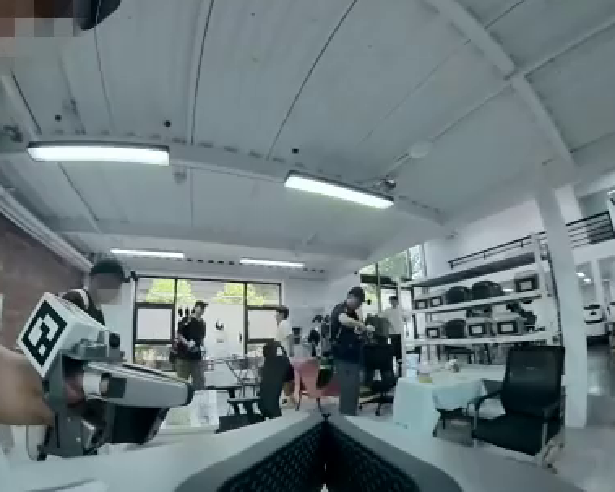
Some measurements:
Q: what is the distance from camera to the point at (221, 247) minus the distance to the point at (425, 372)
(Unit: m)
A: 2.11 m
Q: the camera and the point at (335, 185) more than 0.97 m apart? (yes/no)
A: Yes
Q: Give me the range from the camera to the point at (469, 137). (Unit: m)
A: 2.03 m
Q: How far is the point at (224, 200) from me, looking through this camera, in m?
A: 3.17 m
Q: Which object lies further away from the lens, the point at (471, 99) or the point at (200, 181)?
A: The point at (200, 181)
